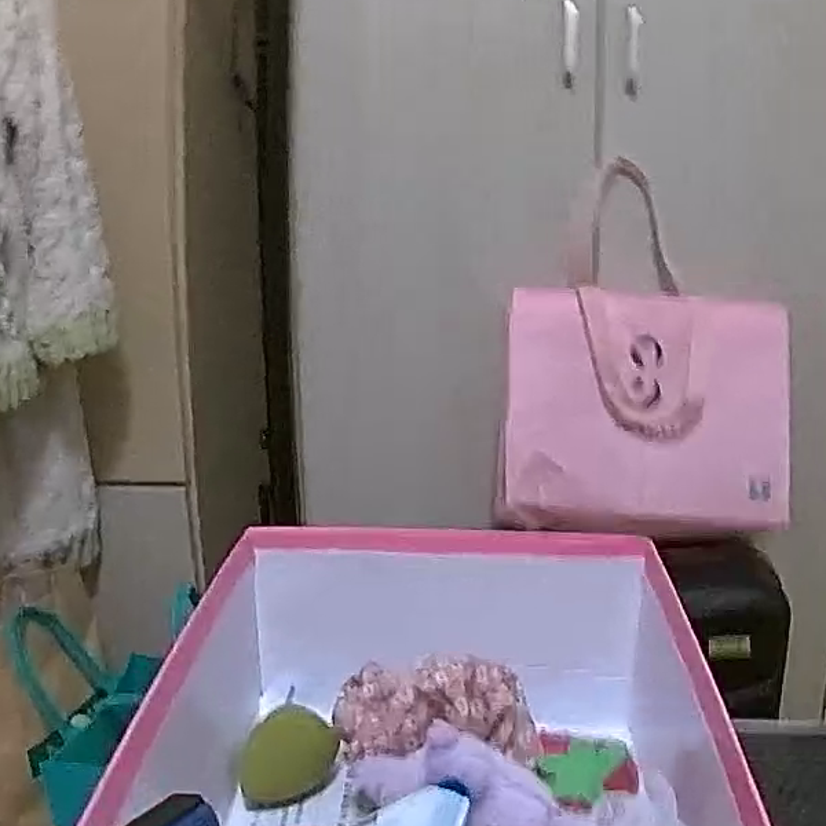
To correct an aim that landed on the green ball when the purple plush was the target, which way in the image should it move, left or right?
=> Right.
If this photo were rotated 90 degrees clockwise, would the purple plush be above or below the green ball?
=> Below.
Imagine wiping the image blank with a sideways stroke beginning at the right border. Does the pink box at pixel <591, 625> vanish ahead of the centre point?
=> Yes.
